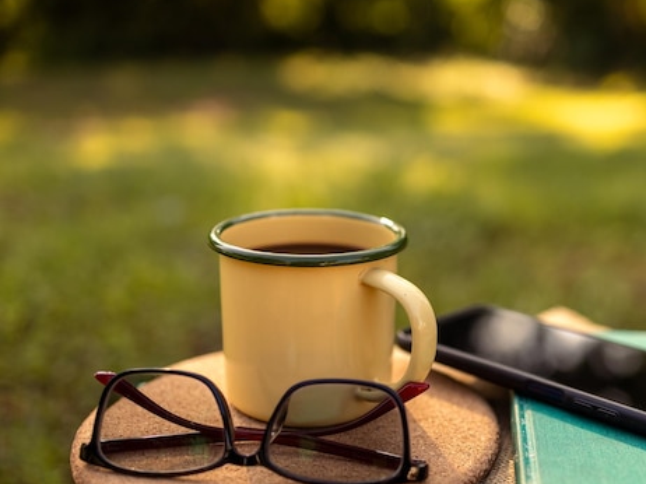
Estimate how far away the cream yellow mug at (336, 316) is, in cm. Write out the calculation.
Edge pixels: (220, 317), (435, 317)
Actual span ≈ 9.1 cm
Span in pixels = 435 − 220 = 215 px
Focal length ≈ 1030 px
Depth = focal length × actual span ÷ span in pixels = 1030 × 9.1 ÷ 215 = 43.6 cm
